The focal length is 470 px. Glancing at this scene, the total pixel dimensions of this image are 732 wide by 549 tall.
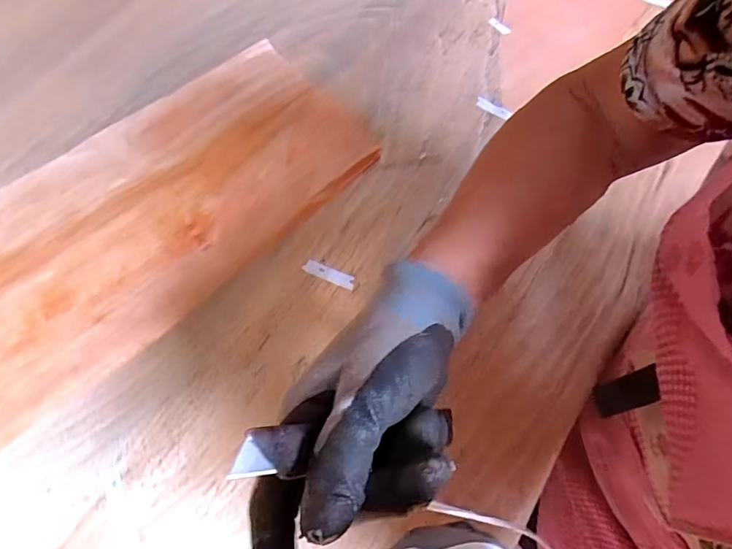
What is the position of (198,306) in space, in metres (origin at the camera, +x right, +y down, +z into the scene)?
(-0.158, 0.030, 0.426)

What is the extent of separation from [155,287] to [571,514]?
51.2 centimetres

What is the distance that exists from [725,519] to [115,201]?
1.718ft

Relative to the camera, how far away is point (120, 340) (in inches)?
16.05

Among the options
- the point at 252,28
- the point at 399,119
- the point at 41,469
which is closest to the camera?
the point at 41,469

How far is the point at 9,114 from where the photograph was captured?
503 millimetres

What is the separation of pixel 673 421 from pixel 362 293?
24.9 cm

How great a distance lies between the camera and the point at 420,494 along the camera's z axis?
212 millimetres

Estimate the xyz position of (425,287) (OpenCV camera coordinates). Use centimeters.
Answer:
(3.0, 0.7, 24.9)

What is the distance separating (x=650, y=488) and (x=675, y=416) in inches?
5.50

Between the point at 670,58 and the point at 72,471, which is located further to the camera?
the point at 72,471

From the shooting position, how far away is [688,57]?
257mm

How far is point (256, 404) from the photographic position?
1.289 feet

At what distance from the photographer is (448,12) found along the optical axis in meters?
0.603

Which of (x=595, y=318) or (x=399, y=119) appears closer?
(x=595, y=318)

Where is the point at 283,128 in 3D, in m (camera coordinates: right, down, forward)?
(-0.094, -0.164, 0.518)

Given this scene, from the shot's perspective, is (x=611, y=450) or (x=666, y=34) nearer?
(x=666, y=34)

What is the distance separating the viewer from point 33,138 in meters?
0.500

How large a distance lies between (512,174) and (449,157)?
0.719ft

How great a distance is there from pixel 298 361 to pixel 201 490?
0.129 m

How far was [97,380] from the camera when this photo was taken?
0.392 metres

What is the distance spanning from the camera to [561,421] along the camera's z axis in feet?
1.454

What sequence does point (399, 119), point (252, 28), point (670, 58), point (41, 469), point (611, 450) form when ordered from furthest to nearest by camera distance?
1. point (252, 28)
2. point (399, 119)
3. point (611, 450)
4. point (41, 469)
5. point (670, 58)
